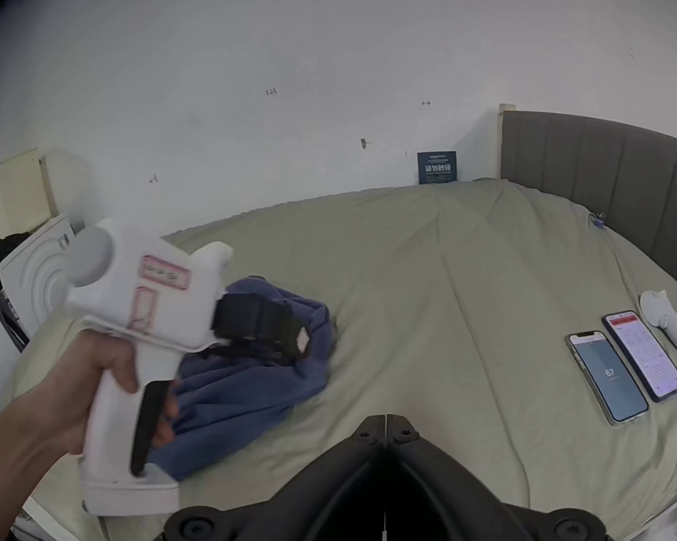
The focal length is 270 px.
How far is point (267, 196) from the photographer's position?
1162 mm

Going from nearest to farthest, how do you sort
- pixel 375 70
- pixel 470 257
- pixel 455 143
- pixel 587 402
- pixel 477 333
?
pixel 587 402 → pixel 477 333 → pixel 470 257 → pixel 375 70 → pixel 455 143

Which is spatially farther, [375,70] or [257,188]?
[257,188]

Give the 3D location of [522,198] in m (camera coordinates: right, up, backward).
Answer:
(0.535, 0.234, -0.677)

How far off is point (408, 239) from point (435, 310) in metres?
0.24

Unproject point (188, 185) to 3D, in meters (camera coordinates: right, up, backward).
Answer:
(-0.698, 0.400, -1.122)

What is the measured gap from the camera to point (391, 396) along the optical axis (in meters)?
0.27

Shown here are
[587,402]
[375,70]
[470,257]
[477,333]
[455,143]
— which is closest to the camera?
[587,402]

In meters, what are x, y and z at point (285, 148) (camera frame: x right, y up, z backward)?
(-0.231, 0.507, -1.072)

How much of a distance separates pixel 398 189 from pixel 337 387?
2.784ft

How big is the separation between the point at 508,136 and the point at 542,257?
2.430 ft

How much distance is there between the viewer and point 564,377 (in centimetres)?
22.6

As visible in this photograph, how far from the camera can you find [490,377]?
25.9cm

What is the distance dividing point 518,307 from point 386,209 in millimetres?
509

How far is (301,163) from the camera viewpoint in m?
1.10

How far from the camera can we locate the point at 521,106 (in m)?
0.92

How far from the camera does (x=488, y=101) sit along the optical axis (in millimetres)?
933

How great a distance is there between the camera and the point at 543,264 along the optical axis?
1.346 feet

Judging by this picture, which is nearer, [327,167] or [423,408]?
[423,408]

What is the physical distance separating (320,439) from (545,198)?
84.0cm

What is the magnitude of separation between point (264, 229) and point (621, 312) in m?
0.89

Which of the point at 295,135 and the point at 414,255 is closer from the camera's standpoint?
the point at 414,255

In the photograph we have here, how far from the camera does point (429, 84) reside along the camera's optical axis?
3.057 feet
